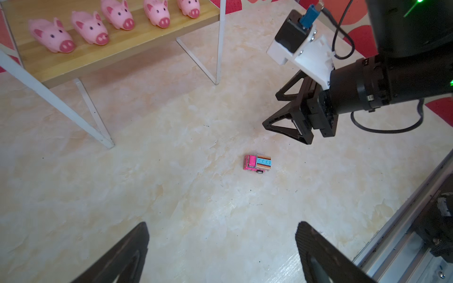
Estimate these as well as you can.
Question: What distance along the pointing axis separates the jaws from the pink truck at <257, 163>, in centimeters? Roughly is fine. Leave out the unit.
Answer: 19

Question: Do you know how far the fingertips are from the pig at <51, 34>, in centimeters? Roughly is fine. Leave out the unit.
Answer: 28

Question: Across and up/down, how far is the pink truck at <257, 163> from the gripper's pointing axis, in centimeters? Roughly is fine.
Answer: right: 7 / down: 9

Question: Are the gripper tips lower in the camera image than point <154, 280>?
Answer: no

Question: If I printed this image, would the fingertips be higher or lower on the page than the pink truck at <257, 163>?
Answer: lower

